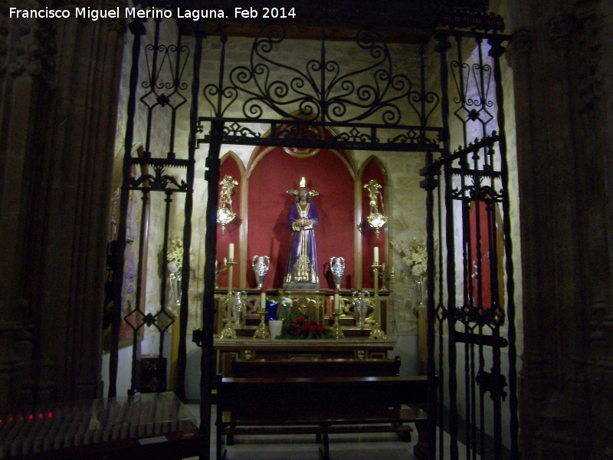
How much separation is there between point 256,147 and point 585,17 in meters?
6.37

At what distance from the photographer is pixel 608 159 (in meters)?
2.41

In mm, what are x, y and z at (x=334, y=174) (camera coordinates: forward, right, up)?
(8953, 542, 1077)

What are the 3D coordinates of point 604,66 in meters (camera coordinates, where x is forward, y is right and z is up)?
(2.44, 1.57, 0.86)

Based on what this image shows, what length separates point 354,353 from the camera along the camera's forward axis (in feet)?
23.2

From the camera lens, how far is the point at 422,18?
3414 mm

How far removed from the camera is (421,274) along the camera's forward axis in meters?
8.04

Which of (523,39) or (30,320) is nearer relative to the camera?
(30,320)

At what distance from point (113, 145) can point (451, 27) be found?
2465 mm

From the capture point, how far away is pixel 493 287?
2.64 meters

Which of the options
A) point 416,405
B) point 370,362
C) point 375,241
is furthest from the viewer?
point 375,241

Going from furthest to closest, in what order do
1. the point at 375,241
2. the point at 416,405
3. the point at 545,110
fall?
the point at 375,241 > the point at 416,405 > the point at 545,110

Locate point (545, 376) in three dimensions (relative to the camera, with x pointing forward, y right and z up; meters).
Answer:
(2.85, 1.47, -0.90)

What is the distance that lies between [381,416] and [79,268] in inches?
119

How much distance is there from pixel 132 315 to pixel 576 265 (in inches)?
185

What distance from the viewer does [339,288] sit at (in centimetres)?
802

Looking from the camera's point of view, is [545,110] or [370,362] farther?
[370,362]

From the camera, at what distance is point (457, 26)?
11.1ft

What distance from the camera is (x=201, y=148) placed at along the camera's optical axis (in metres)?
8.44

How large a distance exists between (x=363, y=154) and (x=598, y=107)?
6.24m

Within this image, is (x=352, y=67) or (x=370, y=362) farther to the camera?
(x=352, y=67)

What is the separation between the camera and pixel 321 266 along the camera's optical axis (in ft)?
28.6

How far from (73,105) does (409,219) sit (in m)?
6.75
